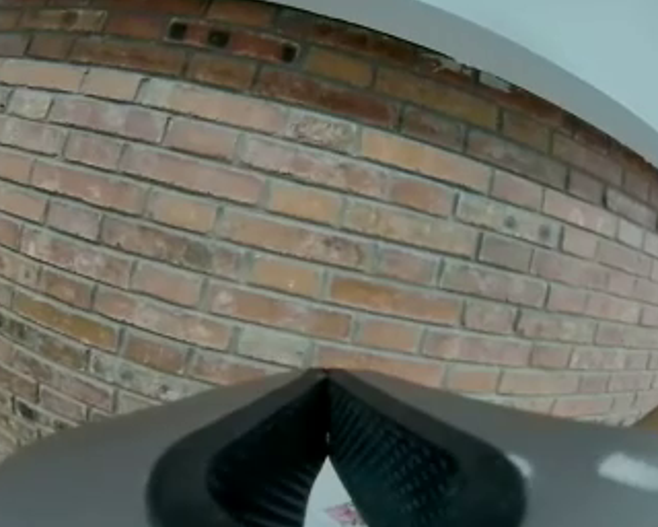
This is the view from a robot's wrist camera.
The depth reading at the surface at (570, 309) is 53.0 cm.
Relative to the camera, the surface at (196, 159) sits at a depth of 42.2 cm.
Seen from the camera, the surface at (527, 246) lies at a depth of 49.8 cm.
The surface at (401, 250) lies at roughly 47.3 cm from the camera.
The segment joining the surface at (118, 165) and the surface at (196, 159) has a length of 12.9 cm.
